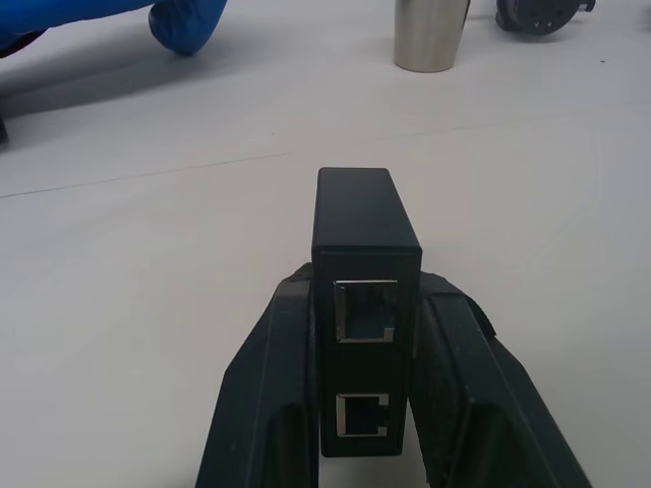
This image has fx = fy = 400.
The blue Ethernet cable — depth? Blue Ethernet cable not found
Would pixel (459, 55) be more than 10 centimetres from the camera in this shot? Yes
Depth reading at the small black box? Approx. 7.4 centimetres
